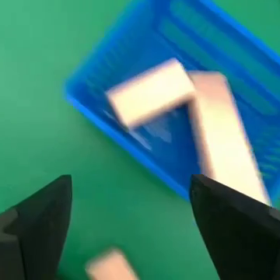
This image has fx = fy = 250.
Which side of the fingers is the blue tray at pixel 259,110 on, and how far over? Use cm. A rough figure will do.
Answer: 12 cm to the right
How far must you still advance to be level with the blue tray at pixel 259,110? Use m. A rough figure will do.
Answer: 0.10 m
